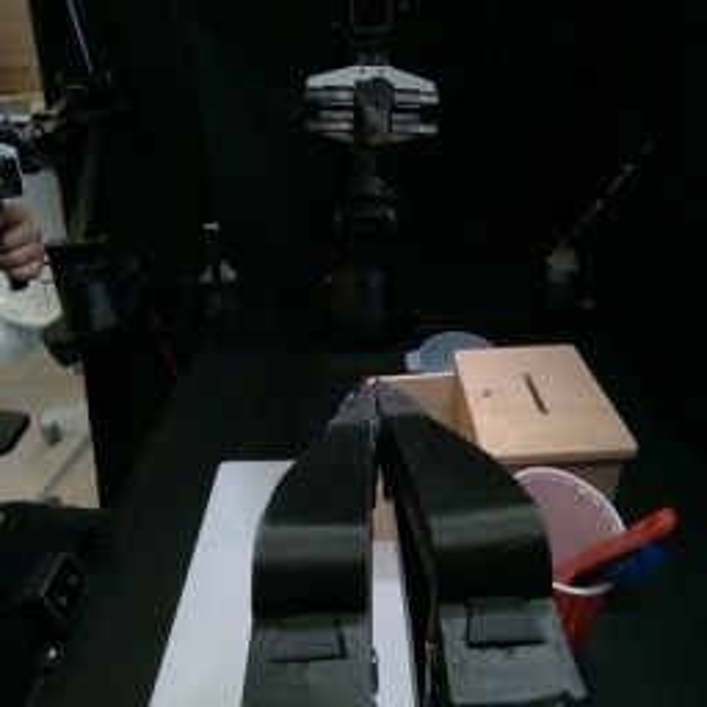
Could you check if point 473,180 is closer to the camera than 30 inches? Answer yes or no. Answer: No.
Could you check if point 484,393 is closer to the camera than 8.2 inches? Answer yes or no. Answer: No.
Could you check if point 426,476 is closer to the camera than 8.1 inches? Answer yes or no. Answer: Yes.
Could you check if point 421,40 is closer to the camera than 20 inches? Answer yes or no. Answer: No.
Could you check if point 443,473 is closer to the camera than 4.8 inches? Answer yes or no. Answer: Yes.
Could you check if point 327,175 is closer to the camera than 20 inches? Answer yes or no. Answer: No.
